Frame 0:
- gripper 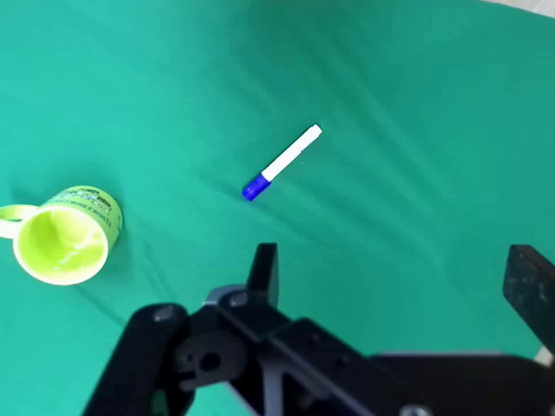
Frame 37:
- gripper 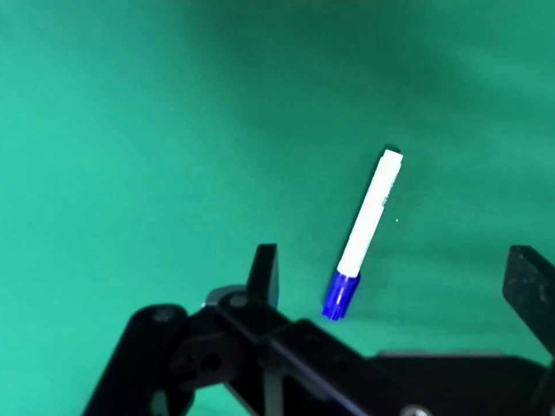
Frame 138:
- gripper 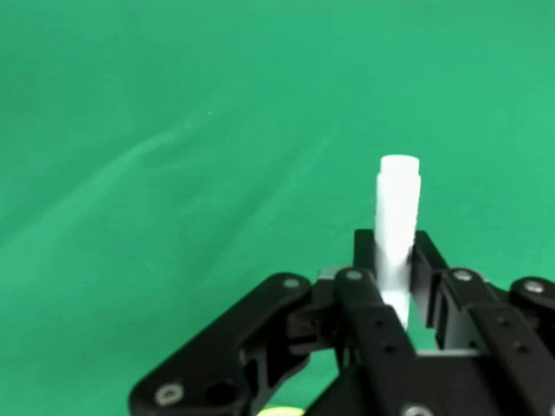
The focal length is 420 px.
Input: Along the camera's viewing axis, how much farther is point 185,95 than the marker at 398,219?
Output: Approximately 22.4 centimetres.
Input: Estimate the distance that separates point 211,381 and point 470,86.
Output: Approximately 49.5 centimetres.
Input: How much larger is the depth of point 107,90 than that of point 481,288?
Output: Approximately 24.0 centimetres.
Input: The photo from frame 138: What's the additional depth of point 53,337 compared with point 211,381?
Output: Approximately 19.9 centimetres.
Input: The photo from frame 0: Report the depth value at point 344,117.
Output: Approximately 55.7 centimetres.
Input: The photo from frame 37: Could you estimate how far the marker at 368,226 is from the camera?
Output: Approximately 30.1 centimetres.
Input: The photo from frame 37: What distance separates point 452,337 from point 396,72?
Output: Approximately 20.8 centimetres.
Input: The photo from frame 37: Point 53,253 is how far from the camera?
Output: Approximately 33.4 centimetres.
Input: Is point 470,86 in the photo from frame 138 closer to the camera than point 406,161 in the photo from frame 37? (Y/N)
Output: N.
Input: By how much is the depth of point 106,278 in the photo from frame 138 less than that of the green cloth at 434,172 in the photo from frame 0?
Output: 29.5 centimetres.
